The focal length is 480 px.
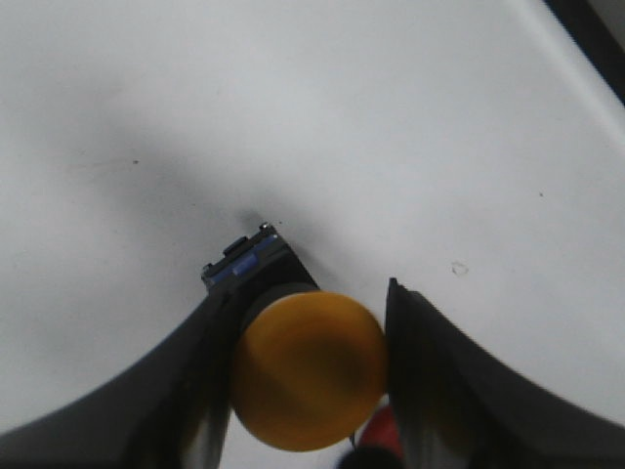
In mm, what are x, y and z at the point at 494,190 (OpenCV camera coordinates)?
(86, -11, 229)

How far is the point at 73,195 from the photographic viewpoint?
17.9 cm

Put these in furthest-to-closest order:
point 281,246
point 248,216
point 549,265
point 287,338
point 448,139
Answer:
point 549,265 → point 448,139 → point 248,216 → point 281,246 → point 287,338

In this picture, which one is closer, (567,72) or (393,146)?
(393,146)

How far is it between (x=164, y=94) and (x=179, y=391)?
0.135 m

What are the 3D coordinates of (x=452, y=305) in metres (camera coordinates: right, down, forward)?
(0.067, 0.044, 0.231)

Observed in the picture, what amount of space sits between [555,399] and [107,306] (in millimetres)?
162

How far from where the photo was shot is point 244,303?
13.5 cm

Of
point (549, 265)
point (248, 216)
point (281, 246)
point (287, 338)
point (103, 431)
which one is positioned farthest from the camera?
point (549, 265)

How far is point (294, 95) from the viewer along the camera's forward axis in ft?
0.646

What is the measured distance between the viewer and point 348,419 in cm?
10.7

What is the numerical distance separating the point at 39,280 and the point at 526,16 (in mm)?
234

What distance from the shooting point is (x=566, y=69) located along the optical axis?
0.232m

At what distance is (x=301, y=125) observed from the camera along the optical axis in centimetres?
19.9

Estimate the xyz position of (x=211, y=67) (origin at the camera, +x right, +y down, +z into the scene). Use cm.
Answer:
(-4.0, -5.6, 18.7)

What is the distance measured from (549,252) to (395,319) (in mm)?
158

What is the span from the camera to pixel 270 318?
108 millimetres

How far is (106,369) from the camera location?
19.0 centimetres

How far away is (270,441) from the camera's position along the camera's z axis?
0.106 meters

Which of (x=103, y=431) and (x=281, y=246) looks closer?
(x=103, y=431)

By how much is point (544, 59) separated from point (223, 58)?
150 millimetres

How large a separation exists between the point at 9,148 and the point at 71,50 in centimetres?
4.1

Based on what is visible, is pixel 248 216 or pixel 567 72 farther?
pixel 567 72
